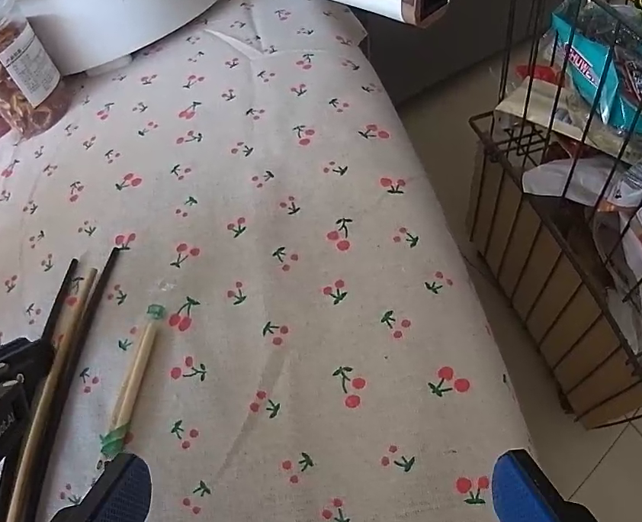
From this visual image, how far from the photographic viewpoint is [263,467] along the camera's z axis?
17.6 cm

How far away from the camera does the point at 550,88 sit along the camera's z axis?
13.16 inches

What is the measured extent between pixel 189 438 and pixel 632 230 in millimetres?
286

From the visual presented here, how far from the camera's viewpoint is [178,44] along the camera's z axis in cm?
35.1

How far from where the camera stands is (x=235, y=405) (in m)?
0.193

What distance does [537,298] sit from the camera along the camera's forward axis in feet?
1.358

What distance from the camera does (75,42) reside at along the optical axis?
303 mm

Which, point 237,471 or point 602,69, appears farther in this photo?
point 602,69

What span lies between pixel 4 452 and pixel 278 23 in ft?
1.143

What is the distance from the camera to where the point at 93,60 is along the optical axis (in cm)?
32.5

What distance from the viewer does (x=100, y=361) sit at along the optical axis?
0.212m

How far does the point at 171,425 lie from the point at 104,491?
114 millimetres

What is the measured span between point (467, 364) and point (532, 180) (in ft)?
0.710

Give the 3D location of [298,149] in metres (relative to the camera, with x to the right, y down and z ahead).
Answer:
(-0.013, -0.065, 0.267)

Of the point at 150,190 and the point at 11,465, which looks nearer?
the point at 11,465

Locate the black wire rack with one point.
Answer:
[573, 327]

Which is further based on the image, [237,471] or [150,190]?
[150,190]

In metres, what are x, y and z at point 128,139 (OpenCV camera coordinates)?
(-0.130, -0.086, 0.296)
